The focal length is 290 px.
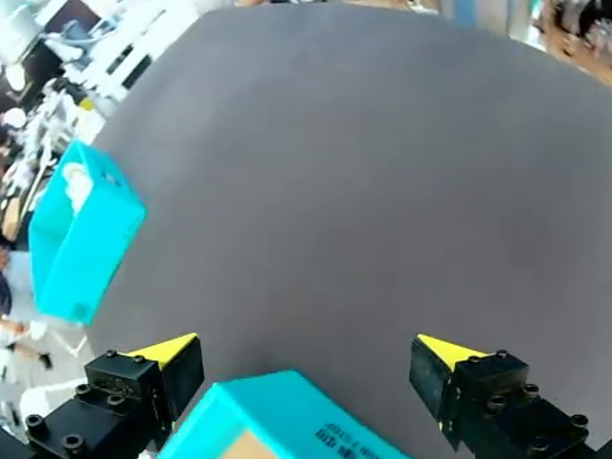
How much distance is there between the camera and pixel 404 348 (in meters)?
0.283

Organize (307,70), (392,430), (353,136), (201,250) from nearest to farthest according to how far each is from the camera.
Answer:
(392,430) → (353,136) → (201,250) → (307,70)

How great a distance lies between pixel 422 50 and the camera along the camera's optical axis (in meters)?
0.409

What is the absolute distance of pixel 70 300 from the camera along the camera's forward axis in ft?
1.453

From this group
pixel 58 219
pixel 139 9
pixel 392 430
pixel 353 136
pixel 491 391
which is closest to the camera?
pixel 491 391

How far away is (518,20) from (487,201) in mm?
758

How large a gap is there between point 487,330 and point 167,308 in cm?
44.9

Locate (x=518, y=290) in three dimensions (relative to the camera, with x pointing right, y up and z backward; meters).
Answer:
(0.230, -0.066, -0.253)

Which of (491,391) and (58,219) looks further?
(58,219)

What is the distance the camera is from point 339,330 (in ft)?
1.040

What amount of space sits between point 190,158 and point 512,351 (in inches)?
23.32

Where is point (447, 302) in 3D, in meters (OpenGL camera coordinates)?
(0.151, -0.079, -0.282)

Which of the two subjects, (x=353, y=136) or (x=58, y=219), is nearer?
(x=353, y=136)

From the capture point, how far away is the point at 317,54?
498mm

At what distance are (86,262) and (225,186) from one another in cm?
32.3

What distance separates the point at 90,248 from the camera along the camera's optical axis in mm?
447

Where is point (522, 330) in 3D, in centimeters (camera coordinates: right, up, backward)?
(23.0, -10.8, -23.7)

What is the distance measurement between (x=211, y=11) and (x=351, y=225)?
1.056 metres

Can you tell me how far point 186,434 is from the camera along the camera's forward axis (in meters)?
0.193

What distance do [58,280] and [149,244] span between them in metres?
0.212

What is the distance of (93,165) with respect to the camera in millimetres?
493

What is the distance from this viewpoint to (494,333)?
250 millimetres
